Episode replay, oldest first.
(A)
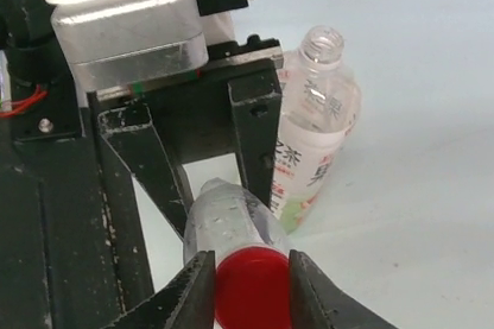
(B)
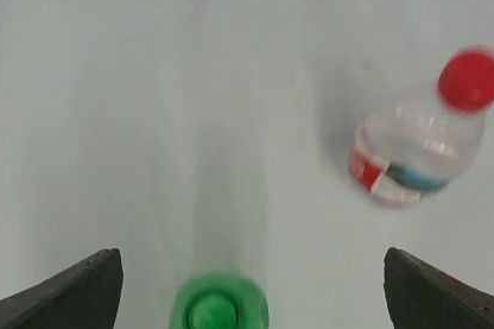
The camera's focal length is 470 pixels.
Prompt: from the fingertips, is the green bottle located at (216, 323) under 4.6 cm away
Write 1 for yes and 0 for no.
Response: 0

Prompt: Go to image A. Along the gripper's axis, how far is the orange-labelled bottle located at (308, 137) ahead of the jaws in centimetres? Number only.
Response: 17.3

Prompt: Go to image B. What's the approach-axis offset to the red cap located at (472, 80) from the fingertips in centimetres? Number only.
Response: 11.8

